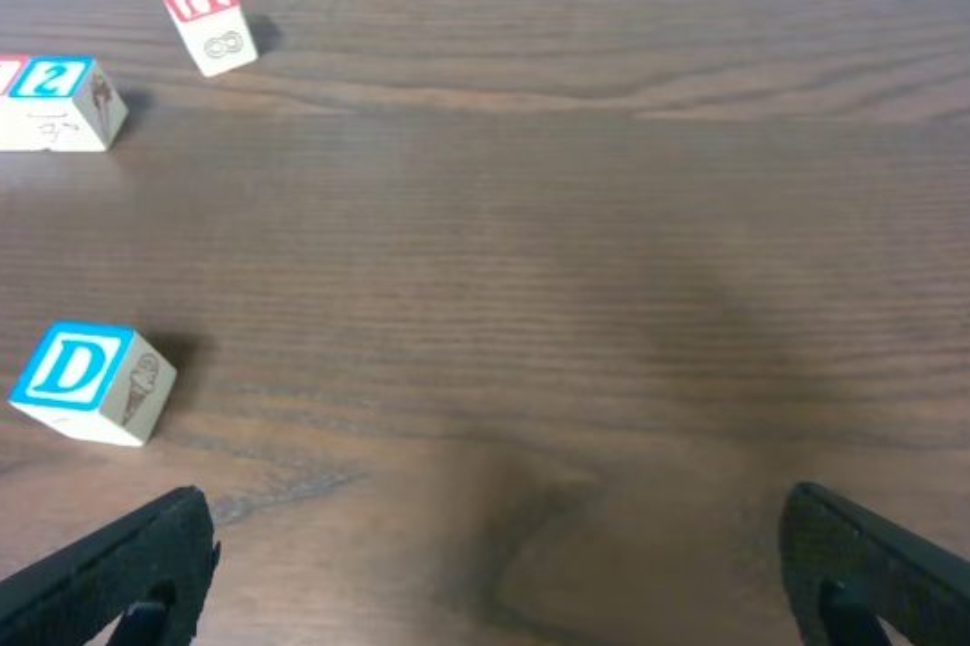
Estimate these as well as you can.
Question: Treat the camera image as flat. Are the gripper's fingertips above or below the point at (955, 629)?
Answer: The gripper's fingertips appear above the point at (955, 629) in the camera image.

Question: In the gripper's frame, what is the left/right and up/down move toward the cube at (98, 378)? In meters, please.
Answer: Shift 0.122 m to the left and 0.022 m down.

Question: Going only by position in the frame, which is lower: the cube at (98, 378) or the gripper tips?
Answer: In the frame, the gripper tips appear lower than the cube at (98, 378).

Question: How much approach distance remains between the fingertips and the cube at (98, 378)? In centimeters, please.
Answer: Something like 8.5 cm.

